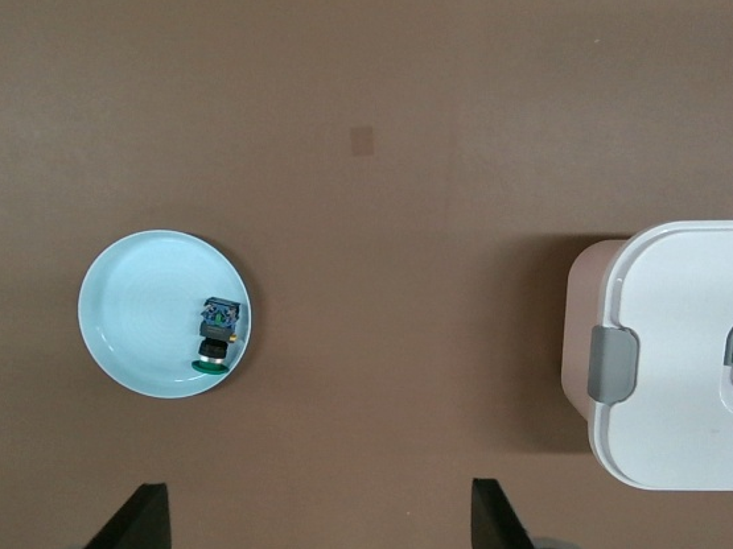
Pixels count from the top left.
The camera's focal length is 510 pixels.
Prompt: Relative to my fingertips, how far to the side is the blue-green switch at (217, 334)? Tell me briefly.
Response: Around 5.4 inches to the left.

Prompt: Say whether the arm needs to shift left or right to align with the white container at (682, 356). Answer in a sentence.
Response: I'd say right.

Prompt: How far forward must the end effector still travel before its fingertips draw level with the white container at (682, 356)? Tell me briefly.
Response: Approx. 10.2 inches.

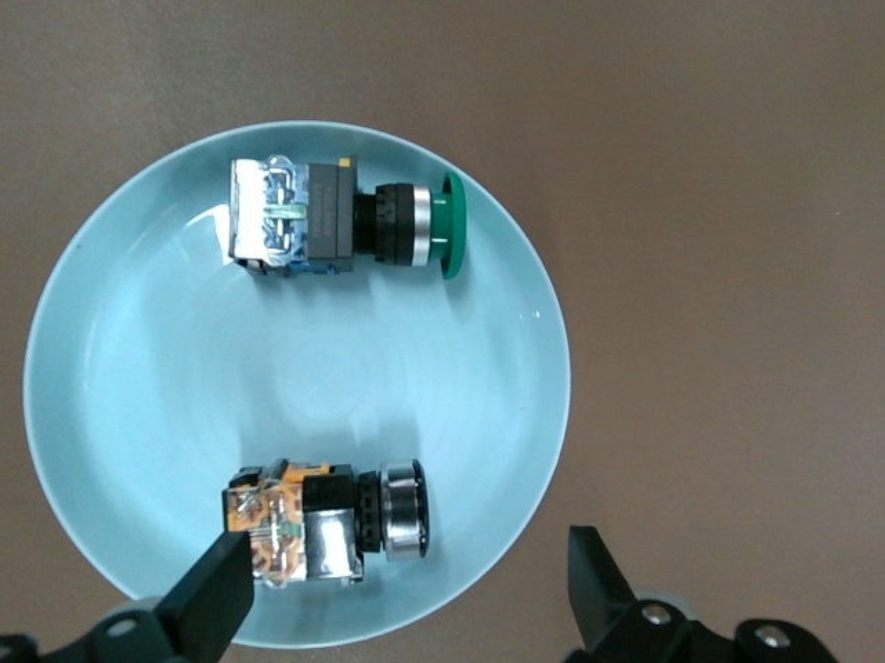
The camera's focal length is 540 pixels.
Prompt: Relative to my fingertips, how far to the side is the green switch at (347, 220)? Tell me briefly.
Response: Around 0.9 inches to the left.

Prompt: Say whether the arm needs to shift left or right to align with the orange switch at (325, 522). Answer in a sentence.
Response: I'd say left.

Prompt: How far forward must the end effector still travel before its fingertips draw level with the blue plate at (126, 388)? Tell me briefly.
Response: Approx. 1.1 inches.

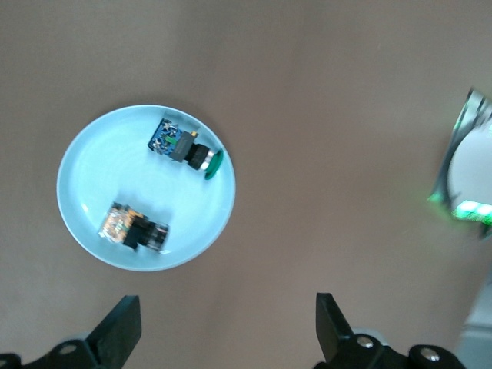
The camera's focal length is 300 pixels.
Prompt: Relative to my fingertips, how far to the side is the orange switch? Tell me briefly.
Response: Around 4.5 inches to the left.

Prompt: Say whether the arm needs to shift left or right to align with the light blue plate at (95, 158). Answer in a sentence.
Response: I'd say left.

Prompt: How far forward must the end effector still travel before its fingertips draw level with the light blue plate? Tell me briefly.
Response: Approx. 6.1 inches.

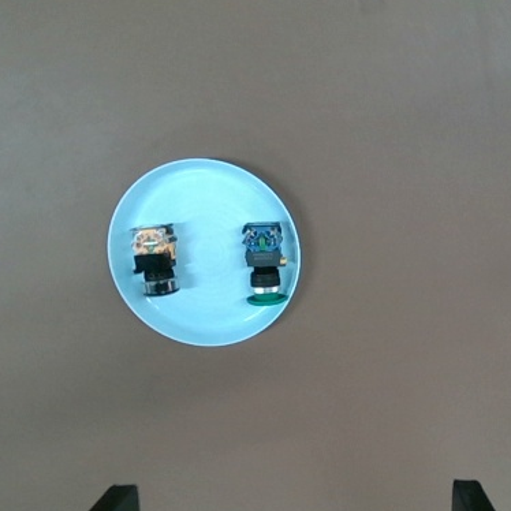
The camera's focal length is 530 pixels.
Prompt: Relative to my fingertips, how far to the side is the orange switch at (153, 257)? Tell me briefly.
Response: Around 6.2 inches to the left.

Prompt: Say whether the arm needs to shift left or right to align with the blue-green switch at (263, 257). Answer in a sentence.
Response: I'd say left.

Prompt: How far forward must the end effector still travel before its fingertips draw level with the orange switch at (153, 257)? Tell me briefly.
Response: Approx. 13.4 inches.

